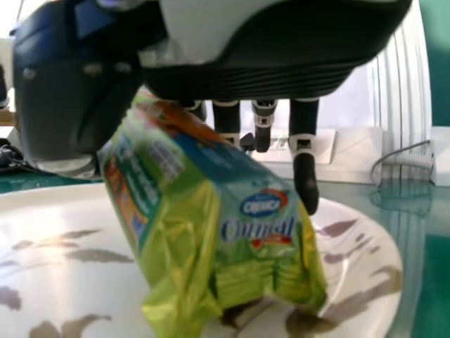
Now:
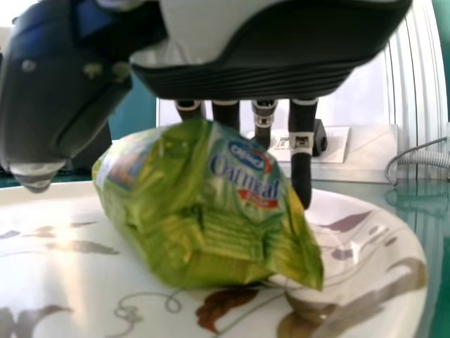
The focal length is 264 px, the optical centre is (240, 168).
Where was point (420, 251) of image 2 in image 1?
[398, 259]
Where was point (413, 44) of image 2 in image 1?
[400, 50]
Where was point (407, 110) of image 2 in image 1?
[392, 113]
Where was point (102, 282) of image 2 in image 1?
[128, 290]
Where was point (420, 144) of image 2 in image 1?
[404, 146]
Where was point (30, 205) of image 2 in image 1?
[32, 210]
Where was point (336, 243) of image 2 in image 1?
[327, 248]
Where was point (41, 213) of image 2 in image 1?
[46, 219]
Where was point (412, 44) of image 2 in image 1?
[399, 49]
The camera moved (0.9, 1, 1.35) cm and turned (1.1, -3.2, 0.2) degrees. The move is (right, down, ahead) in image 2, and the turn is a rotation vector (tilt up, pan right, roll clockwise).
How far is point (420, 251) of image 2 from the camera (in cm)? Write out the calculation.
Same point in image 1: (398, 259)
Lens distortion: too large to triangulate
Depth ~ 6.3 cm
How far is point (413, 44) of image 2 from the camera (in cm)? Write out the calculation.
Same point in image 1: (400, 50)
Lens distortion: too large to triangulate
Depth ~ 41.4 cm
